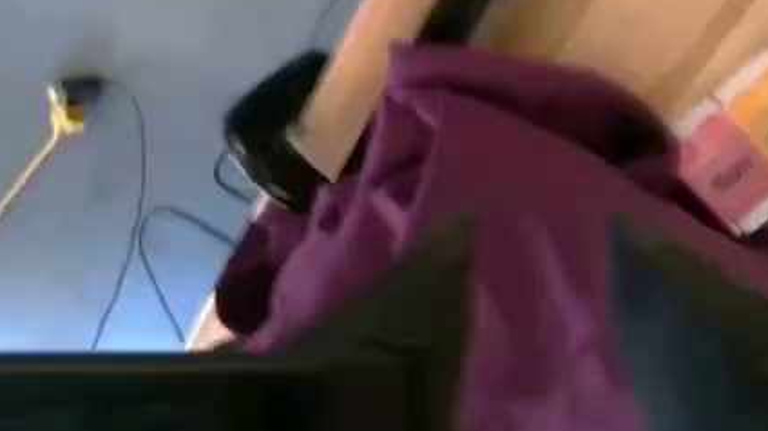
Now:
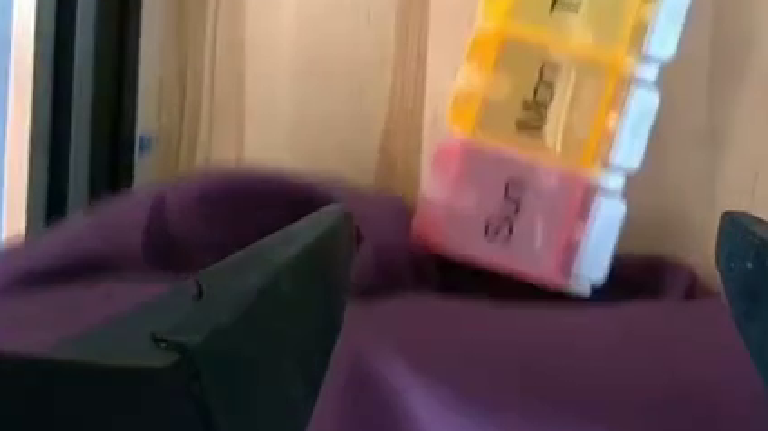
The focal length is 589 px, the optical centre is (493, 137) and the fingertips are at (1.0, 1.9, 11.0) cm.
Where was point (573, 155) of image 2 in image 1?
out of view
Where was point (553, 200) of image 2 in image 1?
[759, 181]
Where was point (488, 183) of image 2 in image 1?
[730, 153]
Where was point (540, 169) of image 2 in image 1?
[765, 161]
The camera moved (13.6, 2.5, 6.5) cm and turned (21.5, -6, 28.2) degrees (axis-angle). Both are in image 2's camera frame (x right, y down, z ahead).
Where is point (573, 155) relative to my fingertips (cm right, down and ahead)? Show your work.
In image 1: out of view, so can't triangulate
Estimated depth ≈ 15.5 cm
Right of the camera = (x - centre x) × depth / focal length = (573 - 493) × 15.5 / 589 = 2.1 cm
Down from the camera = (y - centre y) × depth / focal length = (155 - 137) × 15.5 / 589 = 0.5 cm
From the fingertips = (right, down, depth) - fingertips = (2.1, 0.5, 15.5) - (1.0, 1.9, 11.0) = (1.1, -1.4, 4.5) cm
Between the fingers? no
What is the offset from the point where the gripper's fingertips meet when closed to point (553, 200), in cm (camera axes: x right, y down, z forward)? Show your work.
In image 1: (759, 181)
Lens distortion: small
Without the rotation = (759, 181) rotated by (-21.5, 6, -28.2) degrees = (899, 249)
Disparity in x = 899 - 553 = 346 px
Pixels from centre = 899 - 493 = 406 px
Depth = (focal length × move right - pixels from centre × move ahead) / disparity = (589 × 13.6 - 406 × 6.5) / 346 = (8010.4 - 2639) / 346 = 5371.4 / 346 = 15.5 cm
Right of the camera = (x - centre x) × depth / focal length = (553 - 493) × 15.5 / 589 = 1.6 cm
Down from the camera = (y - centre y) × depth / focal length = (200 - 137) × 15.5 / 589 = 1.7 cm
From the fingertips = (right, down, depth) - fingertips = (1.6, 1.7, 15.5) - (1.0, 1.9, 11.0) = (0.6, -0.2, 4.5) cm
Between the fingers? no
